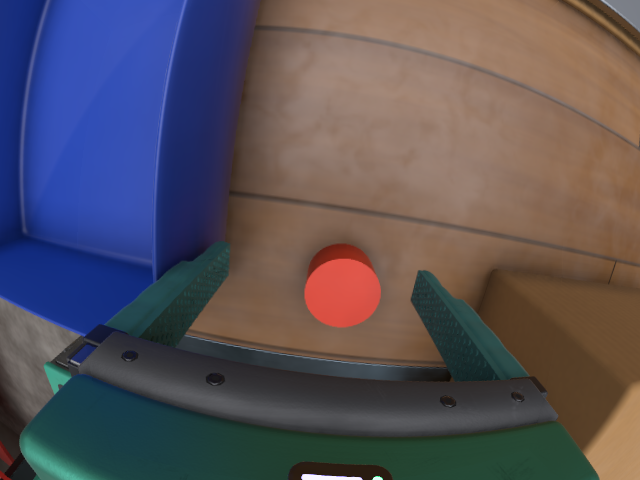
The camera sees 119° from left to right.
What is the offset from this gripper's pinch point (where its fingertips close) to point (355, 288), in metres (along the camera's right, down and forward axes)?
(0.024, 0.013, 0.014)

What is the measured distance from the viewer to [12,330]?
4.243 ft

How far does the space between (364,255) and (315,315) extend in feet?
0.200

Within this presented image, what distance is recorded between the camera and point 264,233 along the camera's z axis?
0.251m

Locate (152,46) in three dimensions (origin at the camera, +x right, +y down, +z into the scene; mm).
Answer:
(-145, -167, 203)

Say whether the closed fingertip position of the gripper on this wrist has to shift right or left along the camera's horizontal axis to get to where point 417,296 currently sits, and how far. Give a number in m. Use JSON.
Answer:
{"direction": "right", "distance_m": 0.063}

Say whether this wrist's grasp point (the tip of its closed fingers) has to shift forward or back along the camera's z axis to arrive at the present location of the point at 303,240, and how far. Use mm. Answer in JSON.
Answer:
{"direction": "forward", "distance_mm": 45}

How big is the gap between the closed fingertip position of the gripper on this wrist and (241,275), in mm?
89

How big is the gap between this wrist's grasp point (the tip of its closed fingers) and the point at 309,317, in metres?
0.080

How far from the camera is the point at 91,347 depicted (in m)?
0.075

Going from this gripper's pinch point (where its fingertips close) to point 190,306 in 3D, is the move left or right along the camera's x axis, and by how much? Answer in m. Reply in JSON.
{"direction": "left", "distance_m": 0.064}

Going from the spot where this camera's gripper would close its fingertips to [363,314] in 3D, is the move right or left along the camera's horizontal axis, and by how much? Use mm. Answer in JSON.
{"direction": "right", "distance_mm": 31}

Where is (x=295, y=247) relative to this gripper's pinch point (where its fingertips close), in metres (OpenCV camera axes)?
(-0.022, -0.016, 0.046)

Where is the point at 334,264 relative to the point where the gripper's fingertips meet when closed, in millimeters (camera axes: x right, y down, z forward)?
(8, -5, 9)

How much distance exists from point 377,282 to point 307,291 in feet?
0.168

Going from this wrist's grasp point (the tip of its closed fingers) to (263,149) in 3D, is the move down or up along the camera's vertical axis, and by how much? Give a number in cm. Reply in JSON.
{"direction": "up", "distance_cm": 9.3}

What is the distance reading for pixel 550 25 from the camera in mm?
189

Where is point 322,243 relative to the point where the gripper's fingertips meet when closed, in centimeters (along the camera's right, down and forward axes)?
(0.0, -2.0, 4.5)

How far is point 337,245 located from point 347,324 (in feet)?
0.207

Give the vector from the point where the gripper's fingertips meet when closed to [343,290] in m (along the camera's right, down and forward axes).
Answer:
(0.015, 0.014, 0.015)
